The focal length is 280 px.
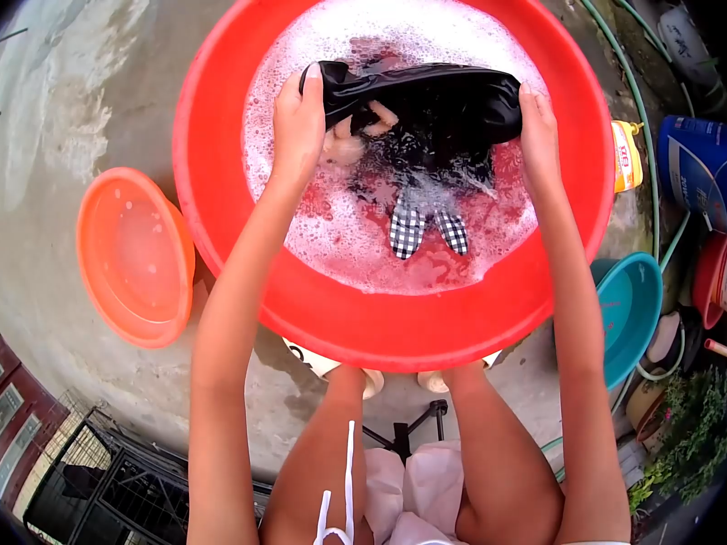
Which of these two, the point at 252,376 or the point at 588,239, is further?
the point at 252,376

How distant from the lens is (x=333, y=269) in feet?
1.44

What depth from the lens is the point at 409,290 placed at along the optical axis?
451 mm

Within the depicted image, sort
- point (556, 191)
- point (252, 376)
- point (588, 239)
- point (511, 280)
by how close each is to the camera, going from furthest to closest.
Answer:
point (252, 376) → point (511, 280) → point (588, 239) → point (556, 191)

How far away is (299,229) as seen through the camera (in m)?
0.41

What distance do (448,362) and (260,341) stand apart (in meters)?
0.39

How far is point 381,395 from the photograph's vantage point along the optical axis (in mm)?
591

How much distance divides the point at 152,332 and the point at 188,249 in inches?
9.55

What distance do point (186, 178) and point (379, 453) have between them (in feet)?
1.53

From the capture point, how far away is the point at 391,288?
0.45 metres

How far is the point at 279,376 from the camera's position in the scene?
0.58 meters

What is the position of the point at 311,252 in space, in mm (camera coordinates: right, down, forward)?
(-80, -31, 426)

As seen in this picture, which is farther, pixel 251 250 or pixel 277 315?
pixel 277 315

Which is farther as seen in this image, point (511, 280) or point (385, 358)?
point (511, 280)

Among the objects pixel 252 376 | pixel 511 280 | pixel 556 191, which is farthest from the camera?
pixel 252 376

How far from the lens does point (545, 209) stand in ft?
0.76

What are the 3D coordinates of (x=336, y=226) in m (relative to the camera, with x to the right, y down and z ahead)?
(-0.040, -0.069, 0.410)

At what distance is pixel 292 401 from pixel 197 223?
49.0 centimetres

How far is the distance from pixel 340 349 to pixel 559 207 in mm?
298

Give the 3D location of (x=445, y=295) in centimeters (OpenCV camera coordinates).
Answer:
(13.2, 3.8, 43.4)

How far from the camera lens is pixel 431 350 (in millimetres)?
353

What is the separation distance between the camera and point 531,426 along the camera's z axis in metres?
0.64

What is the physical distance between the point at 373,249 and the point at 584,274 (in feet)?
0.96
